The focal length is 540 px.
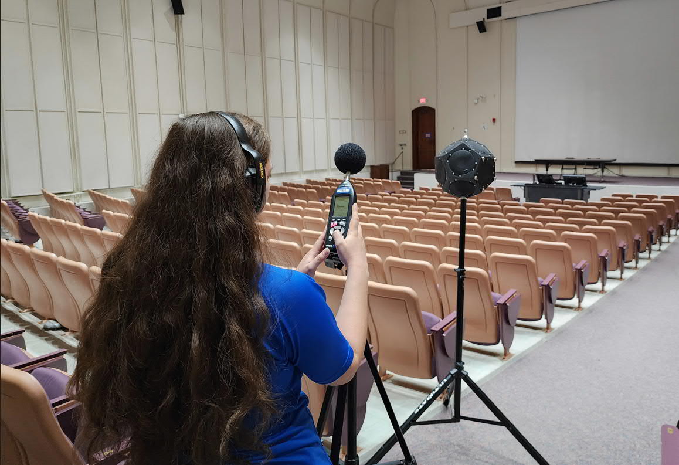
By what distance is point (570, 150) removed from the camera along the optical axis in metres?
16.6

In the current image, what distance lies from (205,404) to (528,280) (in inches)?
141

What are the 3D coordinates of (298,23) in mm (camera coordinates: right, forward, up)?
(-1215, 15977, 6135)

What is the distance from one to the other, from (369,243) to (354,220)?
11.8 ft

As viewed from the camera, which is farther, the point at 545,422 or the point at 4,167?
the point at 4,167

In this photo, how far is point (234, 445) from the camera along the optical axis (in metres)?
1.25

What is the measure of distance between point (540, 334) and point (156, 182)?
402 centimetres

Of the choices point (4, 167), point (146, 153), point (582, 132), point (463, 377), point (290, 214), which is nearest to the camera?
point (463, 377)

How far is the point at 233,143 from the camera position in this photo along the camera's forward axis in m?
1.22

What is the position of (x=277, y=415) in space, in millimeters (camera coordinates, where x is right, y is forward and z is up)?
(-143, 1253, -422)

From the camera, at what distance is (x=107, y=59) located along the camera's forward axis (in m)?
11.9

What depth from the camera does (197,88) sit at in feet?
44.9

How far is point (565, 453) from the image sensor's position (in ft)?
8.88

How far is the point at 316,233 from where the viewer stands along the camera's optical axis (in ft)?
17.3

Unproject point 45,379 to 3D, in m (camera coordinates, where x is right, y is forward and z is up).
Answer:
(-1.33, 2.46, -0.66)

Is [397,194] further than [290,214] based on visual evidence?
Yes

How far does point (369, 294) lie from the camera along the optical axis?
10.6 feet

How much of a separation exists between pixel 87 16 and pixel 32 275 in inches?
353

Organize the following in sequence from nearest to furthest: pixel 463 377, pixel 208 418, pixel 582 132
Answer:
pixel 208 418
pixel 463 377
pixel 582 132

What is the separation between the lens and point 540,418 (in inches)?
121

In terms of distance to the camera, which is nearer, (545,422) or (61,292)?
(545,422)

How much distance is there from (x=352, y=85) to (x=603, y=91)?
7631 millimetres

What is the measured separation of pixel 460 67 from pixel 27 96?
523 inches
